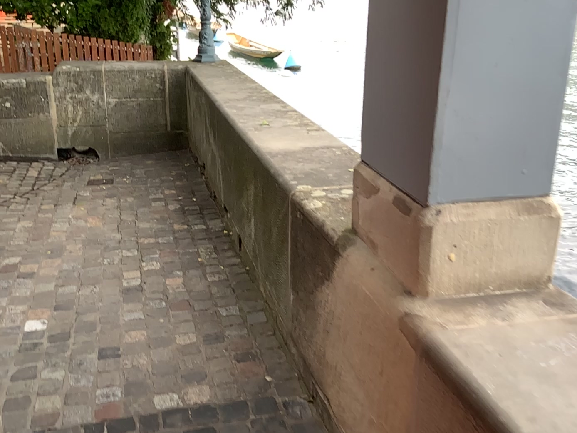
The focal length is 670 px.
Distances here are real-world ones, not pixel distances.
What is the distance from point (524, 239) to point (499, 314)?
198mm

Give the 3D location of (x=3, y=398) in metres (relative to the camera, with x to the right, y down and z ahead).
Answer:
(-0.97, 0.62, 2.22)

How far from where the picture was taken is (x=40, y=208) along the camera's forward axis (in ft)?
14.7

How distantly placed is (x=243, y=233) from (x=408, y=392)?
209 centimetres

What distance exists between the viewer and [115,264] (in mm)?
3505

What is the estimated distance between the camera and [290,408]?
2.30m

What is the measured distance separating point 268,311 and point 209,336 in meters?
0.31

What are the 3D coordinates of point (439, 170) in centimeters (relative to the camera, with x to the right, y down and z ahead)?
(33, -10, 150)

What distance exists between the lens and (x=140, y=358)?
2.59 m

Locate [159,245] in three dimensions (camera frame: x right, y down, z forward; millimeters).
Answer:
(-744, 168, 3793)

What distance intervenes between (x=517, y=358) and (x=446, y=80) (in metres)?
0.58

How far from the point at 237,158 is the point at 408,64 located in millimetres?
2065

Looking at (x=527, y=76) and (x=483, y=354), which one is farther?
(x=527, y=76)

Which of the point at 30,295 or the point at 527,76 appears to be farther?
the point at 30,295

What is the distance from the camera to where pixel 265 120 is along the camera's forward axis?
11.7 feet

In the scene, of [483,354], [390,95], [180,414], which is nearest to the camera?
[483,354]

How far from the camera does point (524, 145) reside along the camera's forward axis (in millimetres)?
1537

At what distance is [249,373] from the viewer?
8.22 ft

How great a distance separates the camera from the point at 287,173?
8.52 ft

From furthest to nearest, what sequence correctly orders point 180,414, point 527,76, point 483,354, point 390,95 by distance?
point 180,414
point 390,95
point 527,76
point 483,354

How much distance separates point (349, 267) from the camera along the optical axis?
1898mm

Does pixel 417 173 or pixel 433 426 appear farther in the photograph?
pixel 417 173

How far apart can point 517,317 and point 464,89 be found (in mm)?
514
